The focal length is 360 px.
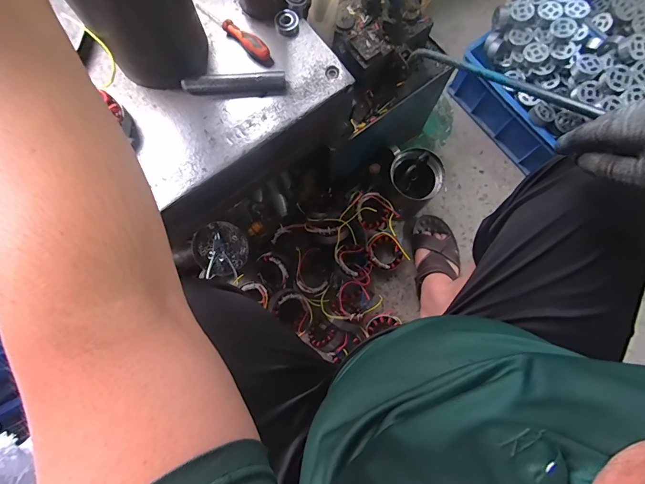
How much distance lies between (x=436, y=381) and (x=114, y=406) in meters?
0.28

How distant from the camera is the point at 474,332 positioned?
39.7cm

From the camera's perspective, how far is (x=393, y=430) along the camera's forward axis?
1.013 feet

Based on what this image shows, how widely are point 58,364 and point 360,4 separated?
70.3 centimetres

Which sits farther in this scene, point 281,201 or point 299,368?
point 281,201

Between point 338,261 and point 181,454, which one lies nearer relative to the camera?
point 181,454

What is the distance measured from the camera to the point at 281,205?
0.89 meters

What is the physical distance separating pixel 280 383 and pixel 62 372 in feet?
1.03

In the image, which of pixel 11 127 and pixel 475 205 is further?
pixel 475 205

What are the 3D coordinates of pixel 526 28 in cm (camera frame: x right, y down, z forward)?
(47.7, -49.8, 84.4)

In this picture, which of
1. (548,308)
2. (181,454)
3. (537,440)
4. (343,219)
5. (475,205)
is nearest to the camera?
(181,454)

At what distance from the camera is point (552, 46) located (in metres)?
0.82

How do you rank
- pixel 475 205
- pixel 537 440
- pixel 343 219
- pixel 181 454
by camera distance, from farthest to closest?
pixel 475 205, pixel 343 219, pixel 537 440, pixel 181 454

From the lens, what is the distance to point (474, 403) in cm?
31.4

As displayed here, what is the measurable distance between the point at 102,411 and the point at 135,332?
0.04m

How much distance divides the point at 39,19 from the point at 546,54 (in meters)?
0.96

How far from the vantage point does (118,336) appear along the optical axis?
168 mm

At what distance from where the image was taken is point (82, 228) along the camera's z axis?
169 mm

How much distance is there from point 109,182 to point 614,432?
341 millimetres

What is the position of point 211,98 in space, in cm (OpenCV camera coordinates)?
(-15.6, -20.1, 50.7)

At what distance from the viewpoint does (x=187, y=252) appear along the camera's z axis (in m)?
0.84

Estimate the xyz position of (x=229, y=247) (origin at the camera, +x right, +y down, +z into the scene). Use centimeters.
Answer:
(-21.7, 1.2, 84.5)

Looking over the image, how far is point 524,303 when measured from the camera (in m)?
0.45
